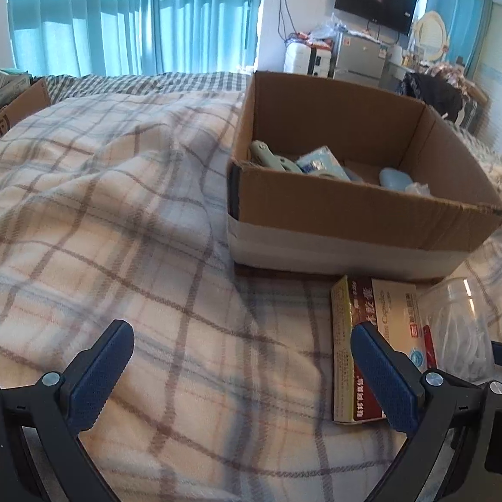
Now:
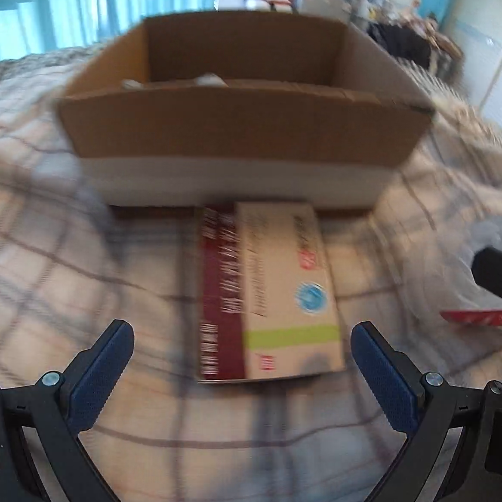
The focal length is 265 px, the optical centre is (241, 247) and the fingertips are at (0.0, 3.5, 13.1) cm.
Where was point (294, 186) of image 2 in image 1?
[399, 263]
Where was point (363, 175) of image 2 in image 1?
[448, 257]
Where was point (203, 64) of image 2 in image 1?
[300, 130]
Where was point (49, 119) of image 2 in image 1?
[155, 158]
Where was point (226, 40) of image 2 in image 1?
[323, 110]
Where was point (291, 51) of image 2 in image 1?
[376, 125]
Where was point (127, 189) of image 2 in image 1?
[267, 254]
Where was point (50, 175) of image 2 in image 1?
[179, 225]
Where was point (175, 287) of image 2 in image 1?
[311, 345]
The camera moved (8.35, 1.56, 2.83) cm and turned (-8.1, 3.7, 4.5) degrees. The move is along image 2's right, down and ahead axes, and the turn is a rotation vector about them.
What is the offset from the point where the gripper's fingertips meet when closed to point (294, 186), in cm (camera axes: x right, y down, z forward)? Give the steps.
In image 1: (399, 263)
Lens distortion: too large to triangulate
Estimated depth ≈ 15.5 cm
Right of the camera ≈ 3.2 cm
Down from the camera ≈ -3.7 cm
From the fingertips = (right, down, depth) − fingertips = (3.2, -3.7, 15.5) − (0.0, 3.5, 13.1) = (3.2, -7.2, 2.4) cm
Between the fingers? no
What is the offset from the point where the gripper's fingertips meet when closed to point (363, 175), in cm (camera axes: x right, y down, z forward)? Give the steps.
In image 1: (448, 257)
Lens distortion: too large to triangulate
Estimated depth ≈ 14.8 cm
Right of the camera ≈ 7.6 cm
Down from the camera ≈ -4.5 cm
From the fingertips = (right, down, depth) − fingertips = (7.6, -4.5, 14.8) − (0.0, 3.5, 13.1) = (7.6, -8.0, 1.7) cm
Between the fingers? no
